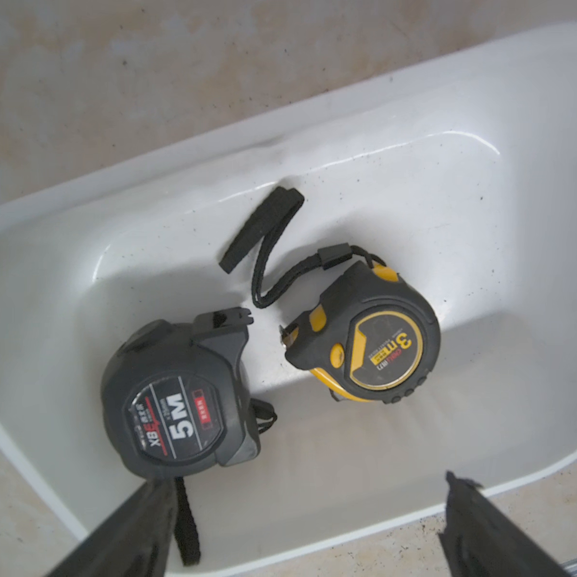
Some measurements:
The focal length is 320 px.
What forward advance puts the fingertips level with the rounder black-and-yellow tape measure located at [366, 344]?
(1) 10.7 cm
(2) 19.7 cm
(3) 36.4 cm
(4) 5.8 cm

(4) 5.8 cm

the chunky dark grey tape measure located at [181, 409] less than 10 cm from the end effector fingertips
(1) No
(2) Yes

(2) Yes

L/R offset to the rounder black-and-yellow tape measure located at [366, 344] from the tips?
(1) 3.1 cm right
(2) 3.1 cm left

(1) 3.1 cm right

